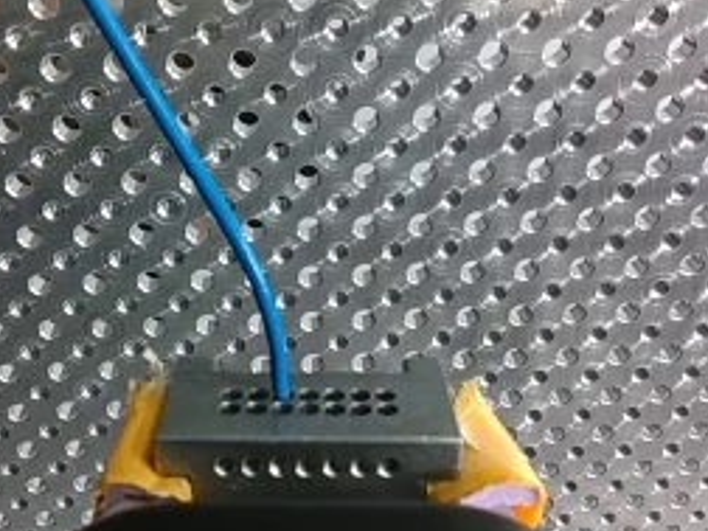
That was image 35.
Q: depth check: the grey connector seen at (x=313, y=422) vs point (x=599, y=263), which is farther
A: The more distant is point (x=599, y=263).
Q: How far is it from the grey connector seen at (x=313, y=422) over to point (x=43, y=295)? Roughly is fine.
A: Looks like 227 mm.
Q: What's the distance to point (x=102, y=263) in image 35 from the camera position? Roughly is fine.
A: It's about 305 mm away.
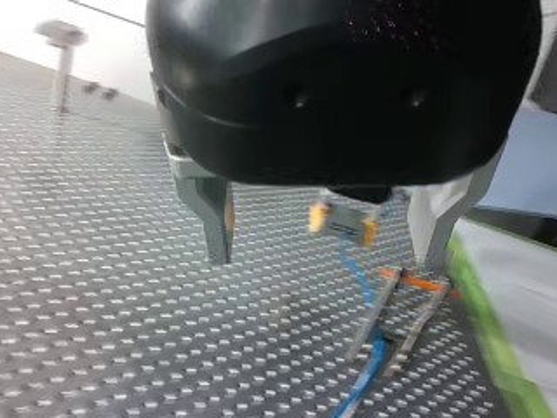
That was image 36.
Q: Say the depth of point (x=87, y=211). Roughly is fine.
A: Around 520 mm.
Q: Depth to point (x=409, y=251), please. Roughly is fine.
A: The depth is 696 mm.
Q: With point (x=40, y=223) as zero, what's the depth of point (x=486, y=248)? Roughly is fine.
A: 334 mm farther.
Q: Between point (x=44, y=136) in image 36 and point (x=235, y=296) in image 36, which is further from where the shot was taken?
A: Point (x=44, y=136) in image 36 is more distant.
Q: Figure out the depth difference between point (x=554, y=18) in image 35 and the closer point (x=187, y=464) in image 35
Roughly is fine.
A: I'd say 163 mm.
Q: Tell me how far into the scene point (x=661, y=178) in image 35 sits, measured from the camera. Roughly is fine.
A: 304 mm or so.
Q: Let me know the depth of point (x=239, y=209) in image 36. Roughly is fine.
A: 635 mm.
